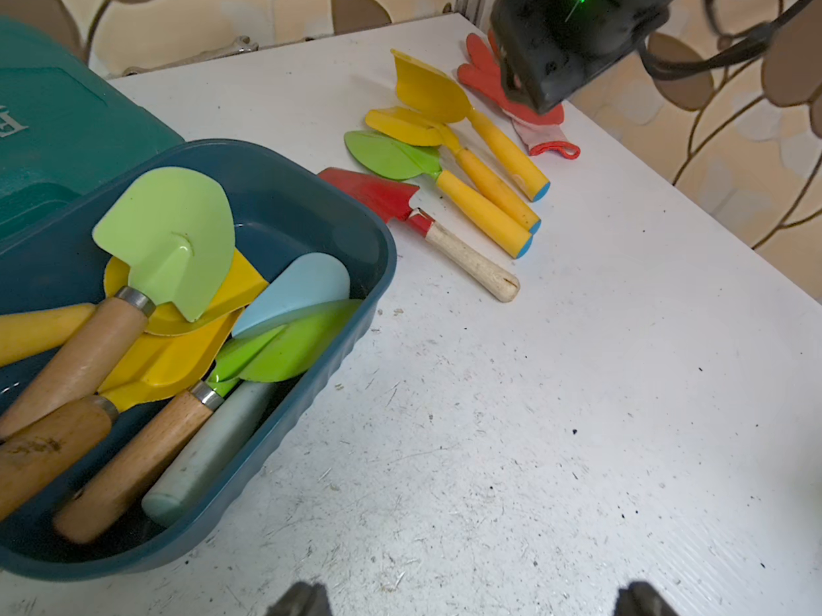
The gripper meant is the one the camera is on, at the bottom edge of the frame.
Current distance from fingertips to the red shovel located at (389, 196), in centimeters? approximately 34.5 centimetres
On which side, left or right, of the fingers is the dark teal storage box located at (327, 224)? left
